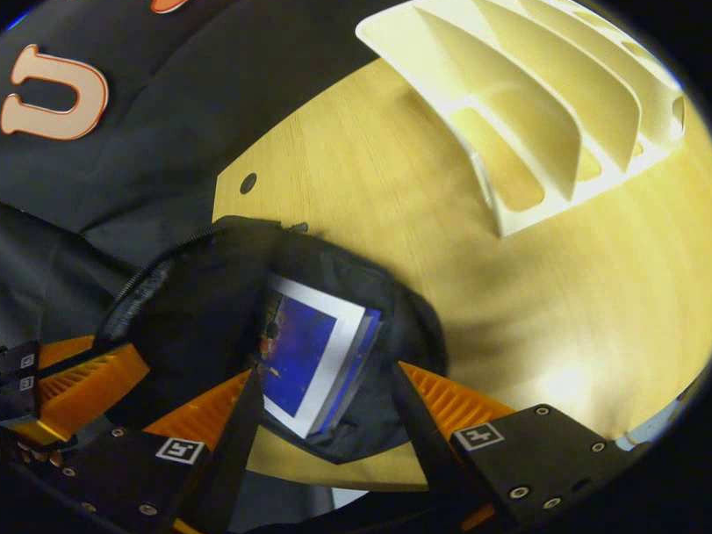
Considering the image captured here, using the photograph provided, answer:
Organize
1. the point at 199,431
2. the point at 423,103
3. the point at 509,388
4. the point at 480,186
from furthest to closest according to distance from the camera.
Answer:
the point at 423,103 → the point at 480,186 → the point at 509,388 → the point at 199,431

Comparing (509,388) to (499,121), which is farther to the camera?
(499,121)

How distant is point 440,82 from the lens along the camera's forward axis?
258 millimetres

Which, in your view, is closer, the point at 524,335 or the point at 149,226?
the point at 524,335

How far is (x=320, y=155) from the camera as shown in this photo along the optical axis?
0.406 meters

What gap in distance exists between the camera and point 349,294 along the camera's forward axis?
26.8 centimetres

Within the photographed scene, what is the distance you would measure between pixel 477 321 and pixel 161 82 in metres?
0.608

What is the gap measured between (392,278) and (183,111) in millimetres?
514

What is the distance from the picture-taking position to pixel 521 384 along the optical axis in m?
0.191

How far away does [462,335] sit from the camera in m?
0.235

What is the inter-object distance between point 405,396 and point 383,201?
0.250 m

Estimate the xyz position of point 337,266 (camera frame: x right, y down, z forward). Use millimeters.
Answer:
(-18, 0, 282)

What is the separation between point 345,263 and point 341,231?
0.238ft

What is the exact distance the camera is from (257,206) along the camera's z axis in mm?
459

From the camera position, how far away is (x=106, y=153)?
37.5 cm

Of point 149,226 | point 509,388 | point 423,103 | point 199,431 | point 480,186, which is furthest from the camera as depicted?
point 149,226

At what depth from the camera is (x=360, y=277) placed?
0.271 meters

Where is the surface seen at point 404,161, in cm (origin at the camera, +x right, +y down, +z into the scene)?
(6.2, -14.3, 31.4)

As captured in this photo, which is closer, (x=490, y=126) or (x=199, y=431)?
(x=199, y=431)

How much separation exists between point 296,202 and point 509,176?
0.296 m

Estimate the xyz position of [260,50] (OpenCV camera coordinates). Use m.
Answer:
(-0.141, -0.414, 0.316)

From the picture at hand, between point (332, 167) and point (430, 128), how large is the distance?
0.511 feet

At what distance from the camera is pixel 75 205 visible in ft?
1.470
